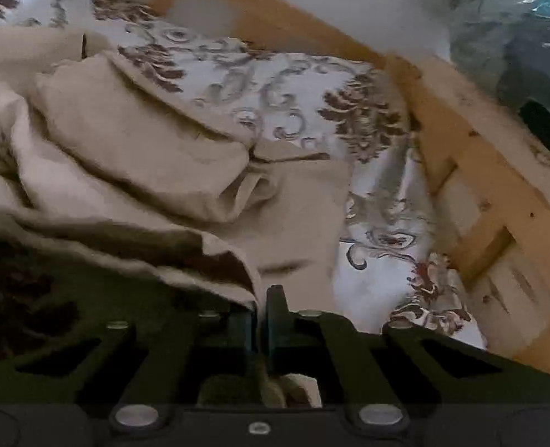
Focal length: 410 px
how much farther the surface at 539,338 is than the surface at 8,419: 0.311 m
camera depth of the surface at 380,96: 0.717 m
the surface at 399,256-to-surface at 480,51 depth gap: 0.122 m
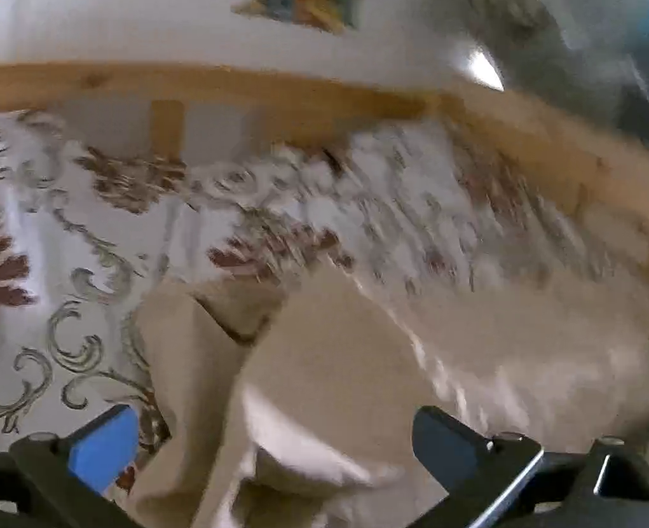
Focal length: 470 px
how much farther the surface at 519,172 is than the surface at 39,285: 0.411 m
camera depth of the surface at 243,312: 0.405 m
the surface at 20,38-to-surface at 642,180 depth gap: 0.113 m
